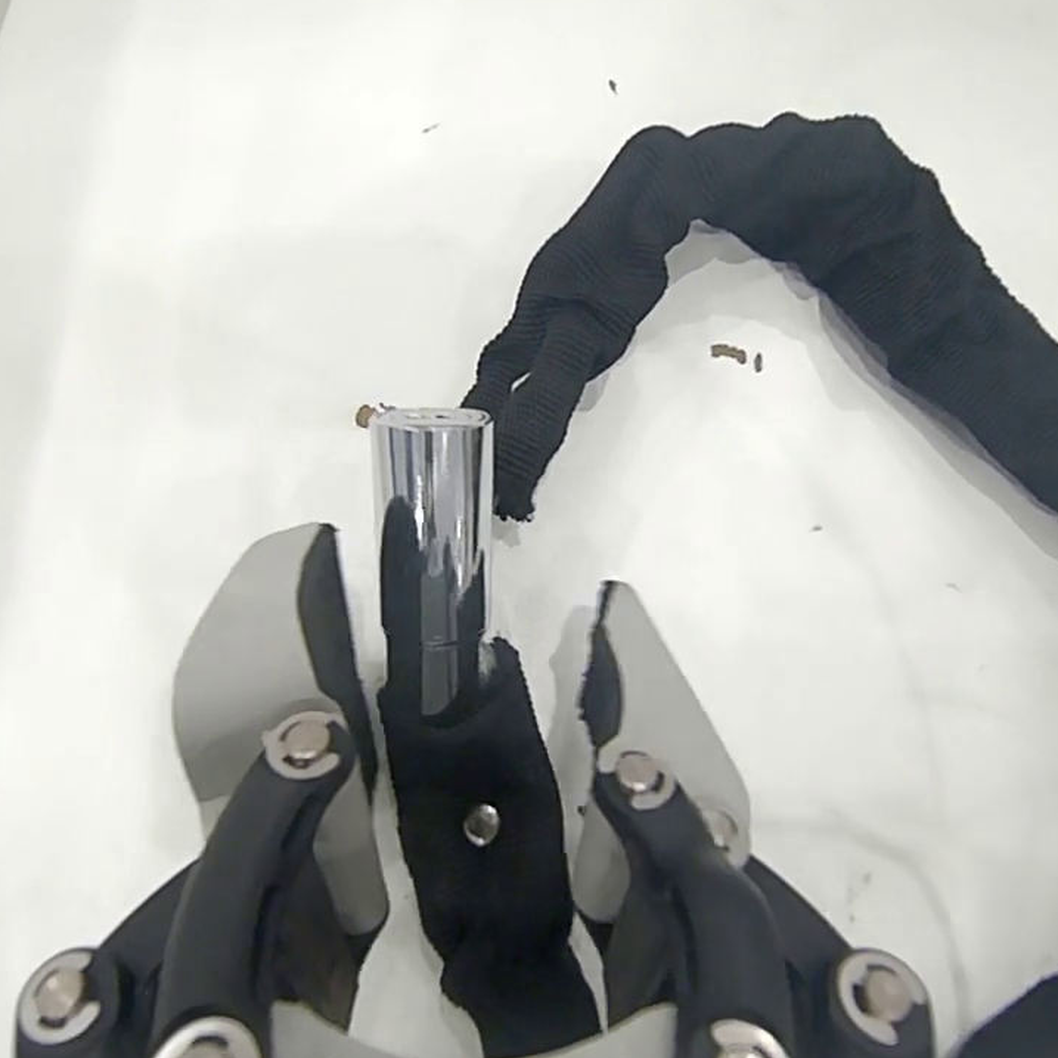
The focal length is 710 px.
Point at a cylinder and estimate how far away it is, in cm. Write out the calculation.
Pixel: (430, 455)
Opposite edges: (431, 409), (431, 717)
Span in pixels = 717 - 409 = 308 px
Real span: about 4.8 cm
Depth = focal length * real span / span in pixels = 710 * 4.8 / 308 = 11.1 cm
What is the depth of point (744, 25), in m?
0.174
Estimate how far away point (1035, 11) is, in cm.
17.9
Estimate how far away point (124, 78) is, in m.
0.166
